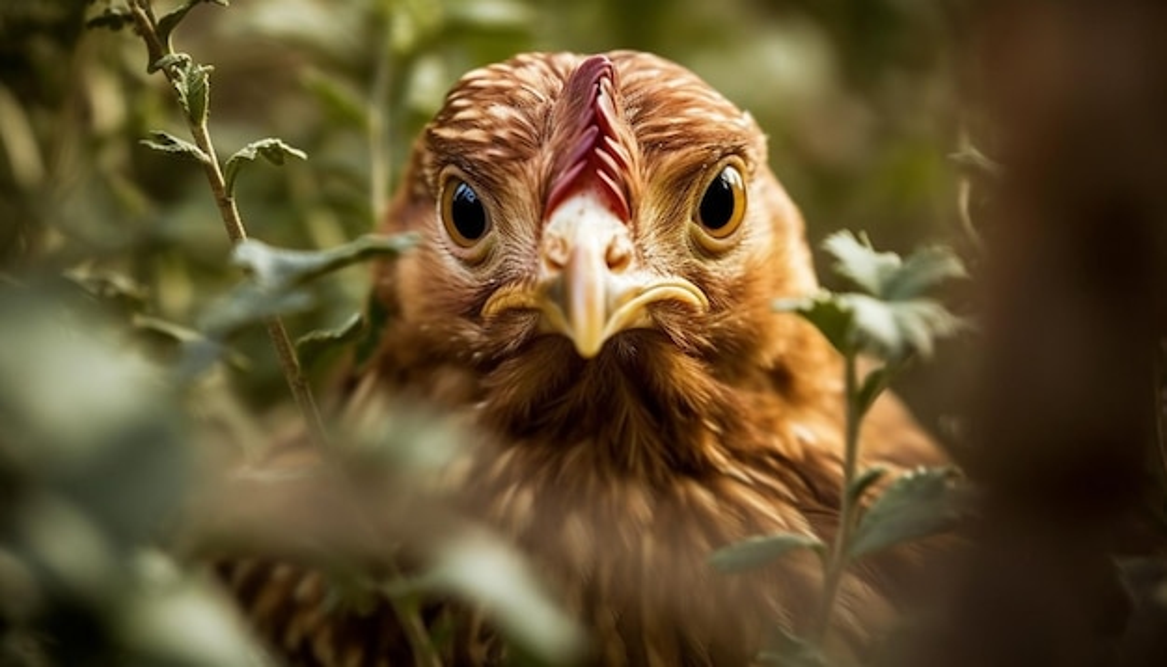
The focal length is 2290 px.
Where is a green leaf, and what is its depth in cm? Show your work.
Location: (312, 259)
Edges: (235, 263), (414, 245)
Apparent size = √((414 - 235)² + (263 - 245)²) = 180 px
Physical size ≈ 1.9 cm
Depth = focal length × physical size / apparent size = 2290 × 1.9 / 180 = 24.2 cm
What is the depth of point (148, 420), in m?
0.233
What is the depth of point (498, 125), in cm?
31.2
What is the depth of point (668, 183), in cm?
30.8
